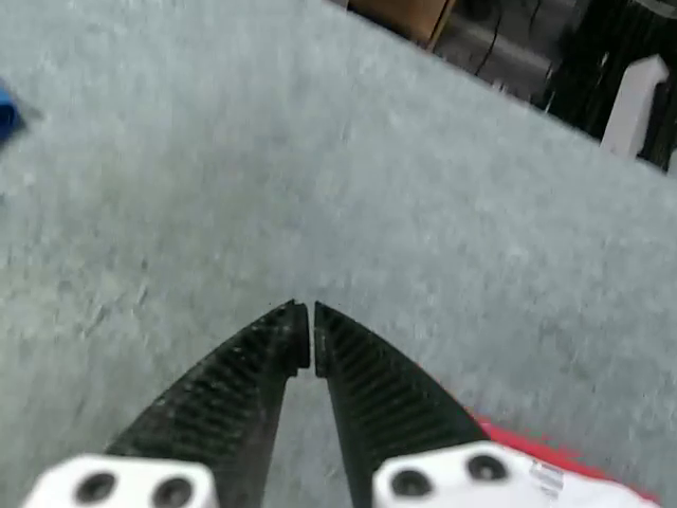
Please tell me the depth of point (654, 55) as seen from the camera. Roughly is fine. 107 cm
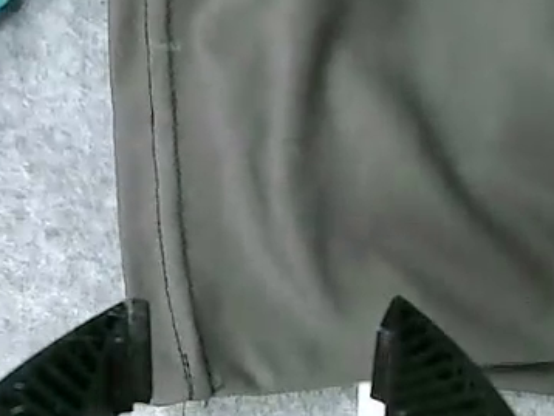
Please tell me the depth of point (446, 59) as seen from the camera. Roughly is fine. 21 cm
